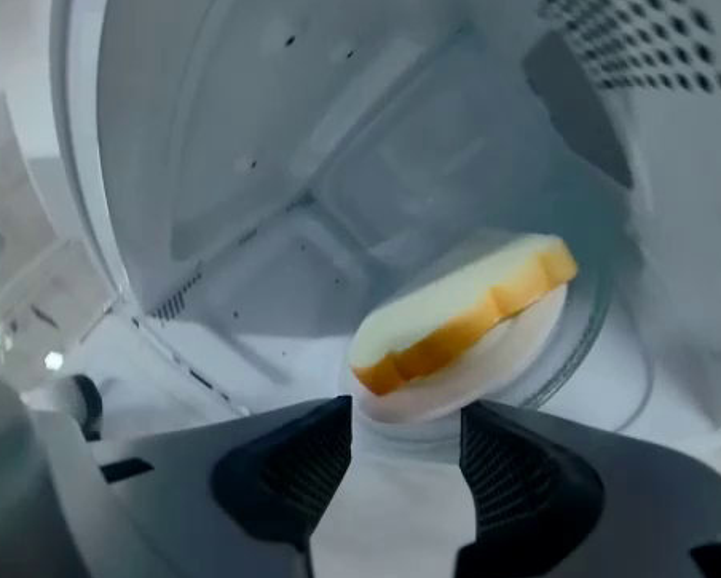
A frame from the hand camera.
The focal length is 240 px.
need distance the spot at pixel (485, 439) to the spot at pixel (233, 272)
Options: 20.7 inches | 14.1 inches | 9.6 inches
9.6 inches
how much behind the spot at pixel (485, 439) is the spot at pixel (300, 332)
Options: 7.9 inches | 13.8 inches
7.9 inches
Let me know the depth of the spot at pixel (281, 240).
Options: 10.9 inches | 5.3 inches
10.9 inches
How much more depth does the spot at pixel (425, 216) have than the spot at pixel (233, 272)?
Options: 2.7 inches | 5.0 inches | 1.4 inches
1.4 inches
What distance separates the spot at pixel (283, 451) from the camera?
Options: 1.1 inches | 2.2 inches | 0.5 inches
2.2 inches
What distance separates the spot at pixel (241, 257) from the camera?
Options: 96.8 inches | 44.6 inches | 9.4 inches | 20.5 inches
9.4 inches
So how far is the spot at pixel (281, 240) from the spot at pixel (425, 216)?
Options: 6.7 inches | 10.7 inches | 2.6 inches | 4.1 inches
6.7 inches
